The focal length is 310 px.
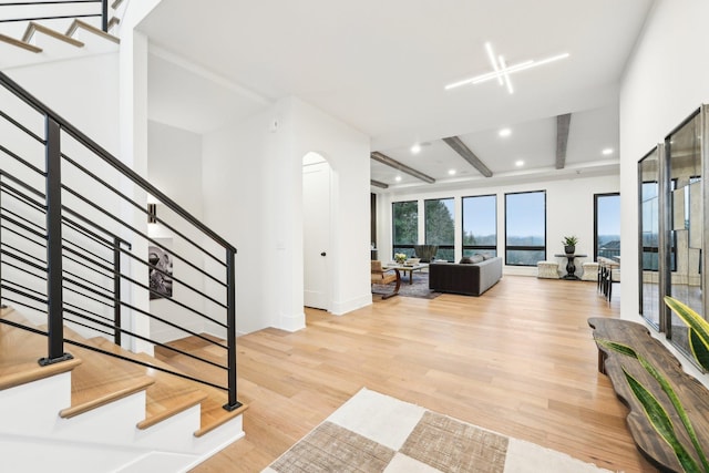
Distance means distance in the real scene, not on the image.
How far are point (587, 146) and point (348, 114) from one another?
531 centimetres

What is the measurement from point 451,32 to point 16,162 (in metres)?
3.60

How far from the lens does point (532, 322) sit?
13.6 feet

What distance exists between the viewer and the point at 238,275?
455 centimetres

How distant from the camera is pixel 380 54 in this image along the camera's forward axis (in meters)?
2.97

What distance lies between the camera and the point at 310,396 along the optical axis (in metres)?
2.27

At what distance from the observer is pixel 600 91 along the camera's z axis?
366 cm

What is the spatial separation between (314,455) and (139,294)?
1.91 meters

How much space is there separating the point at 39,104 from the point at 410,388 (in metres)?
2.61

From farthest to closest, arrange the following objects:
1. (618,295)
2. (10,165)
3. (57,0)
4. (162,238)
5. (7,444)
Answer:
(618,295) → (162,238) → (57,0) → (10,165) → (7,444)

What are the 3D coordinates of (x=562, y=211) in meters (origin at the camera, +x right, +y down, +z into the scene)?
(5.98, -0.73, 8.88)

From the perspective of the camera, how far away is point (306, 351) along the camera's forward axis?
10.3 ft

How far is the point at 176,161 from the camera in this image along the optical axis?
4.67 meters

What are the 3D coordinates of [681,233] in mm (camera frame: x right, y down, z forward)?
(1944, -20, 1831)

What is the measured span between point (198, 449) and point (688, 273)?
287 centimetres

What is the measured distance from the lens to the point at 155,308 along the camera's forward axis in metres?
4.36

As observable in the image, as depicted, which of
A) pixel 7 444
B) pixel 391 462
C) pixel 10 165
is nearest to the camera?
pixel 7 444

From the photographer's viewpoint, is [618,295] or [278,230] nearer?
[278,230]

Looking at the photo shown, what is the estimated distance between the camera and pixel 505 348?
10.5 feet

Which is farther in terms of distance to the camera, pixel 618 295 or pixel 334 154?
pixel 618 295

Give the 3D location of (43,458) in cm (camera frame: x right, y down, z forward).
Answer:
(-118, 84, 117)

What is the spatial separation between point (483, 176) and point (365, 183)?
5.21 meters

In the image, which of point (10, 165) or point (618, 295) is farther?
point (618, 295)
